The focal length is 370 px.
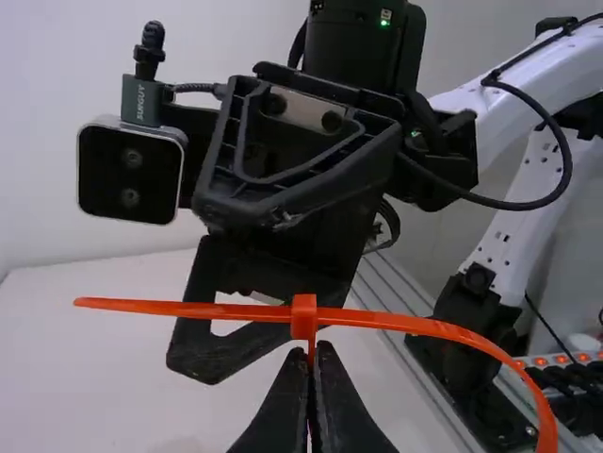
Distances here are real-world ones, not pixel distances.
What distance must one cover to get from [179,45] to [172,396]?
632 millimetres

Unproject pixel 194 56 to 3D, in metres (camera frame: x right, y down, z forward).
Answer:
(-0.231, -0.348, 0.732)

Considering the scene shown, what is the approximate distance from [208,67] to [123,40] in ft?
0.519

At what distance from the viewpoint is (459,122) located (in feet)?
0.846

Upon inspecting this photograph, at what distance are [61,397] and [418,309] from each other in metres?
0.561

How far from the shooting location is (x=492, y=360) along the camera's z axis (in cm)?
44.2

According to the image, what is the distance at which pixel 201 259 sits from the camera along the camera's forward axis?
149mm

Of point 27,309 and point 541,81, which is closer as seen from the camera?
point 541,81

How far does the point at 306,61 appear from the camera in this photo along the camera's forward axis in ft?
0.707

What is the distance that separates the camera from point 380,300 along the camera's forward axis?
674 mm

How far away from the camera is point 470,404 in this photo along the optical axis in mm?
462

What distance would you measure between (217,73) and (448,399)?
719 millimetres

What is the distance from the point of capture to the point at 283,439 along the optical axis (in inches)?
2.13

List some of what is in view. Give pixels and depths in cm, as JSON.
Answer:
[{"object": "small square block", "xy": [303, 317], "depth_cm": 9.1}]

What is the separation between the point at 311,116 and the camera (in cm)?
13.5

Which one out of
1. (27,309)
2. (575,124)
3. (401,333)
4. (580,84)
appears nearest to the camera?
(580,84)

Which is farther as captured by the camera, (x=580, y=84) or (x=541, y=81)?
(x=580, y=84)

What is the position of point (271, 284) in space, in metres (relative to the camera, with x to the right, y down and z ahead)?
(-0.016, 0.023, 0.155)
